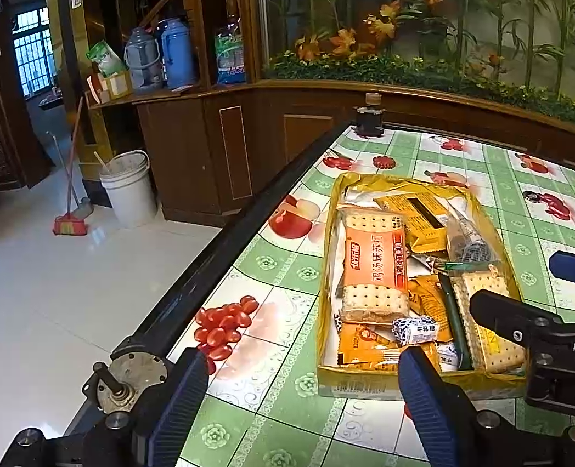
**How much distance separates the camera from pixel column 71, row 127?**
1.84m

**Find the distance between pixel column 500, row 19 and pixel column 37, row 185.**
3.87m

**From where the camera stands, is pixel column 505, row 88 or pixel column 37, row 185 closer?**
pixel column 505, row 88

**Say which is nearer to the lens: pixel column 254, row 158 or pixel column 469, row 72.**
pixel column 469, row 72

